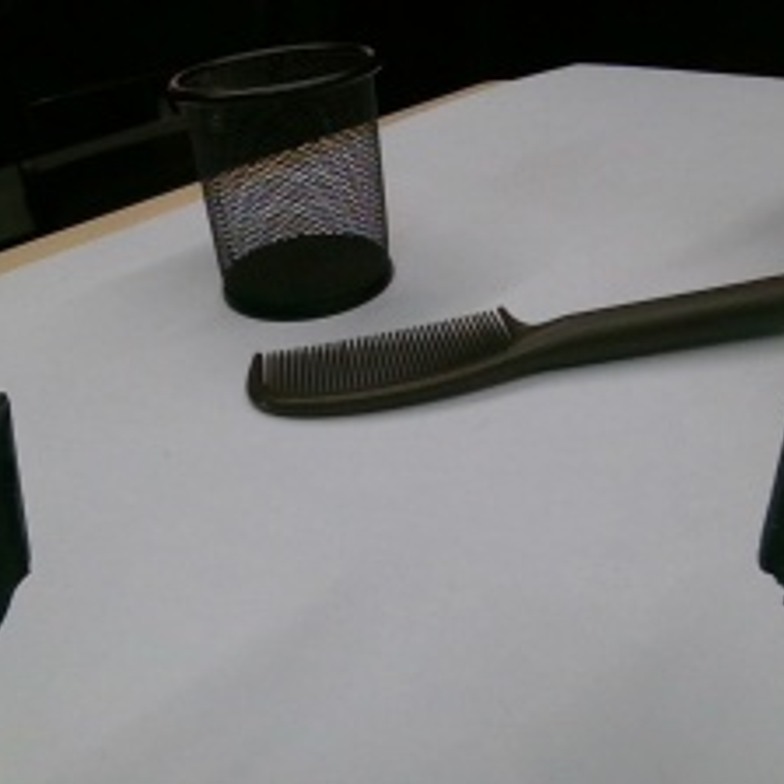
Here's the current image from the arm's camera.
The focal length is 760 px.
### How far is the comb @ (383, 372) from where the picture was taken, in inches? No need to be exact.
11

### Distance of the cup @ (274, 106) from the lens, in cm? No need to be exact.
29

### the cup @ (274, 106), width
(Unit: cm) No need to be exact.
7

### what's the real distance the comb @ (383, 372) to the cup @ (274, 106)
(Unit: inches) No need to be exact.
4

